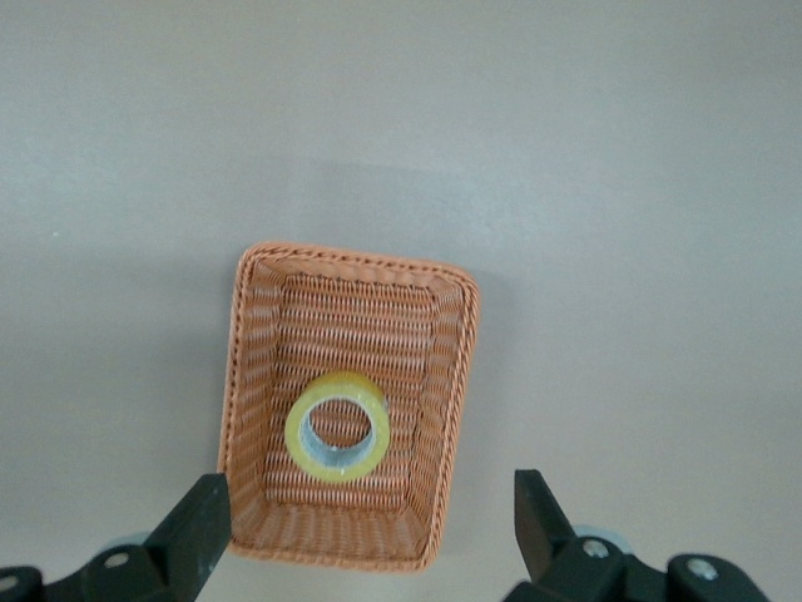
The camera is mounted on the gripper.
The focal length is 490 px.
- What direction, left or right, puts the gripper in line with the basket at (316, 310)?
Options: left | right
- left
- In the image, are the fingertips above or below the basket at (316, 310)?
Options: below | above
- below
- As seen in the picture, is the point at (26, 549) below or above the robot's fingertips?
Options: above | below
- below
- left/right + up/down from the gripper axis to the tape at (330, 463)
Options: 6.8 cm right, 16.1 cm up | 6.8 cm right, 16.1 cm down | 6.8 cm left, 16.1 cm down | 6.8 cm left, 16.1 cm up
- 6.8 cm left, 16.1 cm down
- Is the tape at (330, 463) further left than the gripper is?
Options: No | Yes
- Yes
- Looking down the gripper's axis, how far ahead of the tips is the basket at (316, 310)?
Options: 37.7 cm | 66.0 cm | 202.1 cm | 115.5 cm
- 37.7 cm
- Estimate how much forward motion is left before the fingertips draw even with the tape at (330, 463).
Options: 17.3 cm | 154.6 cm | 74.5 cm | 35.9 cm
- 35.9 cm
